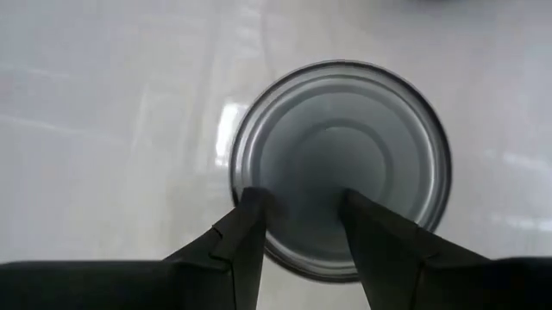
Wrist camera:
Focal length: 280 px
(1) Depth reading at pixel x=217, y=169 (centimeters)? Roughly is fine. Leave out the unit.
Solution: 13
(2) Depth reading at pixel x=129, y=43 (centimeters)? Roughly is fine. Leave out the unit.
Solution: 12
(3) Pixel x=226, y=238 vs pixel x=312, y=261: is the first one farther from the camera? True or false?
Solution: false
